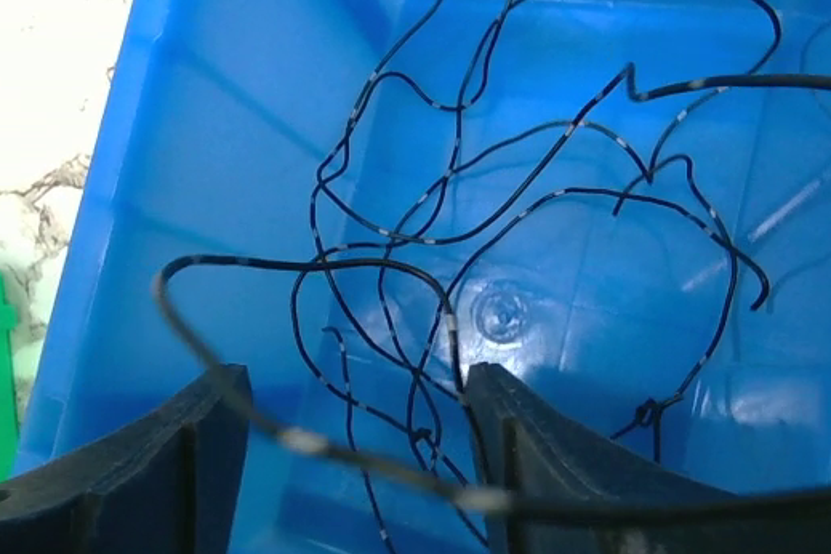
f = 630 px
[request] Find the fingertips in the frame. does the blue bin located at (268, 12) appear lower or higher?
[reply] higher
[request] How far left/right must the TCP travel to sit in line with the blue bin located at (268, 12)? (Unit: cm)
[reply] left 2.4 cm
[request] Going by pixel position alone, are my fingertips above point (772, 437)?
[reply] yes
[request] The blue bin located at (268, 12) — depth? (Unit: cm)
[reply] roughly 16.6 cm
